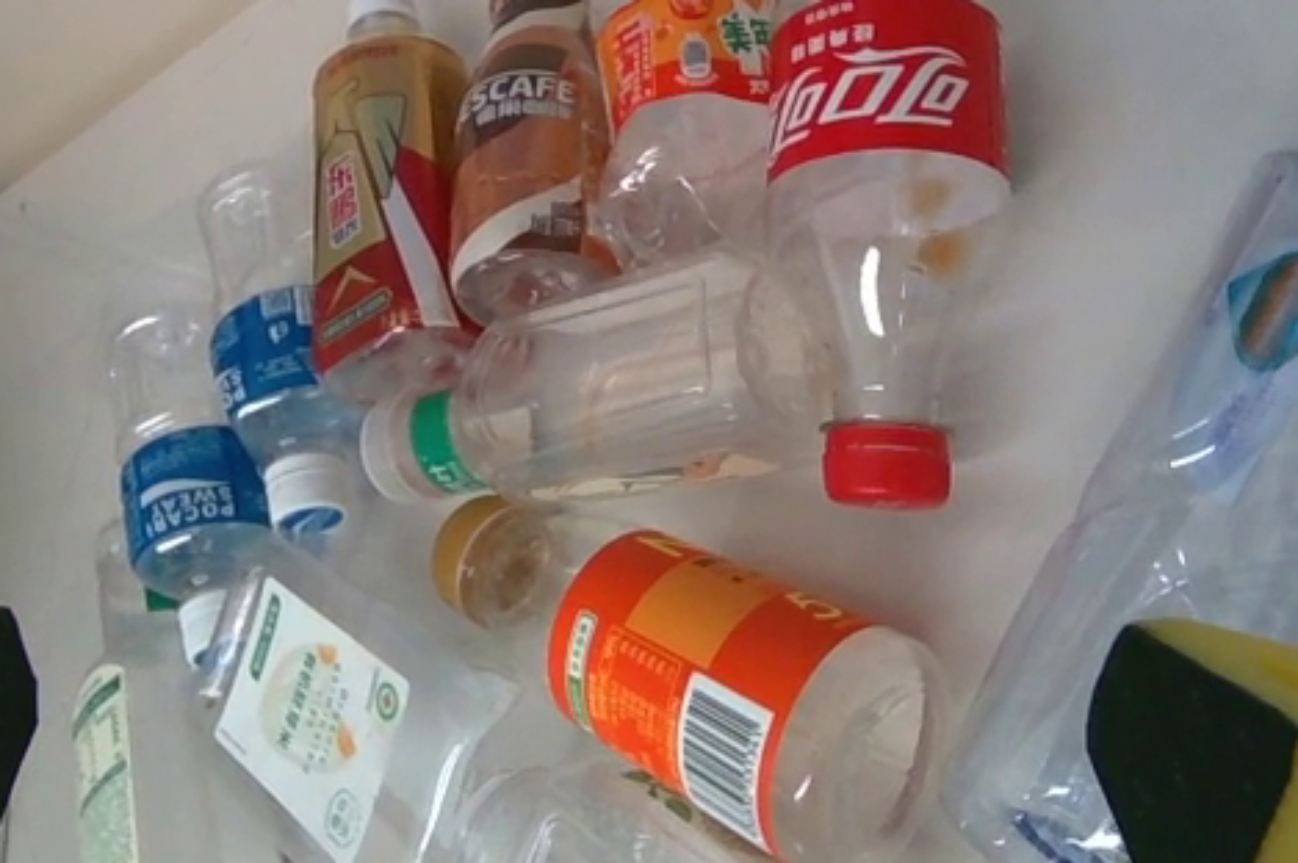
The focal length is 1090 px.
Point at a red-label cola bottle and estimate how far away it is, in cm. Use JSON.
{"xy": [884, 136], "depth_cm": 26.4}
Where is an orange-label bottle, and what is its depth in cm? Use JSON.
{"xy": [745, 679], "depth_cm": 24.7}
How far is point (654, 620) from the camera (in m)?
0.270
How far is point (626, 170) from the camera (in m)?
0.323
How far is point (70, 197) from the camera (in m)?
0.740
